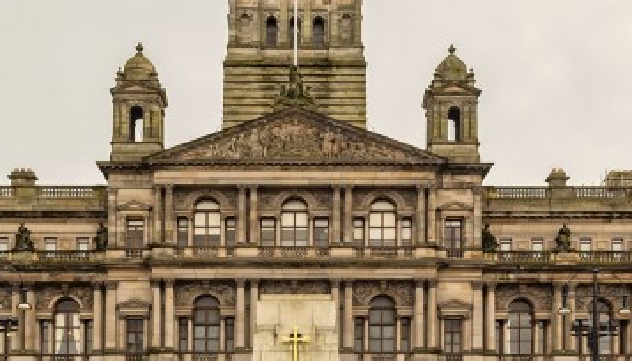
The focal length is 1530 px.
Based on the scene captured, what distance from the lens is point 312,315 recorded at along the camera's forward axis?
5590cm

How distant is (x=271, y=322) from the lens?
55912mm

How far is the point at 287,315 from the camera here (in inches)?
2204

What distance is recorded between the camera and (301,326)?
183 feet
